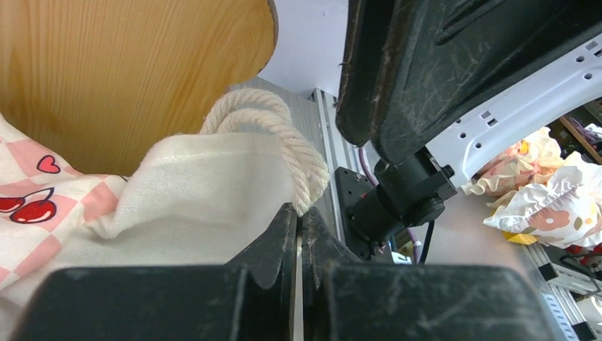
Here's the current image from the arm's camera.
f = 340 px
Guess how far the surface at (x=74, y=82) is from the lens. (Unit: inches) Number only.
7

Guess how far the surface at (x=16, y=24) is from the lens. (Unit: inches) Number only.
6

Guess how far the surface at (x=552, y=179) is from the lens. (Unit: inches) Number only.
24

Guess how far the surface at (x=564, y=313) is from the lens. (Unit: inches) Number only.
25

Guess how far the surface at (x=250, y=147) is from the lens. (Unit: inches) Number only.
6

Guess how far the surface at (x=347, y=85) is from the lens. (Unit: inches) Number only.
4

